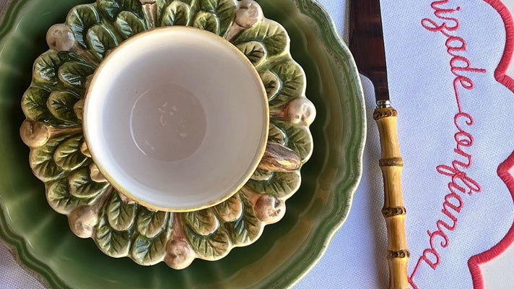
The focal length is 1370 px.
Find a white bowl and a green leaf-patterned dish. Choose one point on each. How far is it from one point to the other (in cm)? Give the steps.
White bowl: pixel (176, 118), depth ≈ 73.4 cm
Green leaf-patterned dish: pixel (53, 229), depth ≈ 71.7 cm
Gap in the image plane ≈ 8.7 cm
Depth gap = 73.4 - 71.7 = 1.7 cm
Total distance = √(gap in the image plane² + depth gap²) = √(8.7² + 1.7²) = 8.9 cm
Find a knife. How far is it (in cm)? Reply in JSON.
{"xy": [385, 109], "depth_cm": 73.2}
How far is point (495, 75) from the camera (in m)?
0.752
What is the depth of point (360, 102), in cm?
71.0
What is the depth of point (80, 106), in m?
0.700
